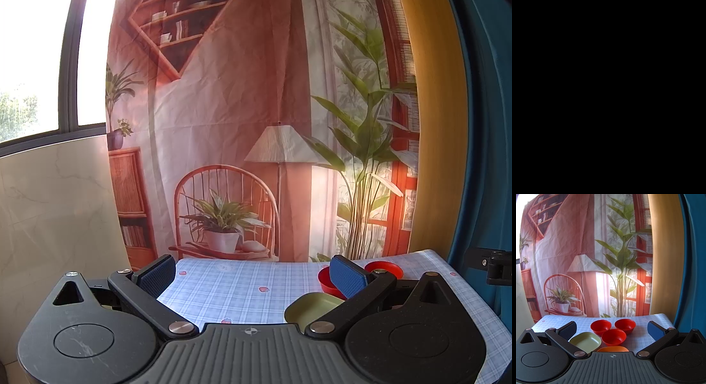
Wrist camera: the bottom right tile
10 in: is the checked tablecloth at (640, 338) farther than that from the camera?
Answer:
yes
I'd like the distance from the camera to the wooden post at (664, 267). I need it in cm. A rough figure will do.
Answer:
74 cm
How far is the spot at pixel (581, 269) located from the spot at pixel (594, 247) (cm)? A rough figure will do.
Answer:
18 cm
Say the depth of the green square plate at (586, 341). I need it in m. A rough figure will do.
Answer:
0.51 m
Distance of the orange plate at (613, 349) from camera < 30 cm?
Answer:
no
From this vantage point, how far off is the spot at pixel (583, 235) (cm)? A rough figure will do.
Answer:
69 cm
